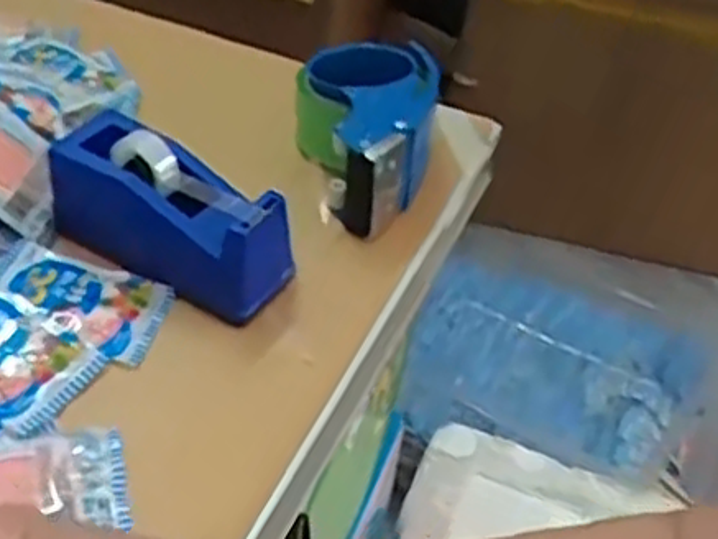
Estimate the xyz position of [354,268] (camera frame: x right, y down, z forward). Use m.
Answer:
(-0.003, -0.001, 0.605)

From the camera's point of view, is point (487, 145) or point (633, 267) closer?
point (487, 145)

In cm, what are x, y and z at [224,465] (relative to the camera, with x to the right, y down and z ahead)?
(-7.0, 10.3, 49.8)

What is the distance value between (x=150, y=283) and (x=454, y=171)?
0.247 meters

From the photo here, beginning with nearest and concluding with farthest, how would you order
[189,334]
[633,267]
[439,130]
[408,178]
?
[189,334]
[408,178]
[439,130]
[633,267]

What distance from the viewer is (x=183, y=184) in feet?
1.833

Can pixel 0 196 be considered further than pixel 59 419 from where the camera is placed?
Yes

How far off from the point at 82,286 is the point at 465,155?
0.298m

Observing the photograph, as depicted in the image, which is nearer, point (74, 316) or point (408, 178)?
point (74, 316)

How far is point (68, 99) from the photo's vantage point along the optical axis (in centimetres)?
66.9

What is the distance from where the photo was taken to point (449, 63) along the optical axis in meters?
1.514

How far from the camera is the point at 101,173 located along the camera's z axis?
0.562 m

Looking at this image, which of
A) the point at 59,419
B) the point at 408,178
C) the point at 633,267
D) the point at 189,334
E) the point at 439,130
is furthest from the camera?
the point at 633,267

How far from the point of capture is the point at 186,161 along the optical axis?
57.2 centimetres

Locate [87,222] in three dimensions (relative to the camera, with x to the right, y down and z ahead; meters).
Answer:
(-0.169, -0.029, 0.592)

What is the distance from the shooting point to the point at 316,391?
1.732ft

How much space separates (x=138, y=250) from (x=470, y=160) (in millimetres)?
261

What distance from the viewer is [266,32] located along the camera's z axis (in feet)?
4.341

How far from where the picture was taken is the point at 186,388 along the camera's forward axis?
1.755 ft

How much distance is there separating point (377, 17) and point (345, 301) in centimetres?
94.1

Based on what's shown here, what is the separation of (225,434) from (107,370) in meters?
0.078

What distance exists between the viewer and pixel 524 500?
93.2 centimetres

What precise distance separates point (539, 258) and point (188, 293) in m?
0.952
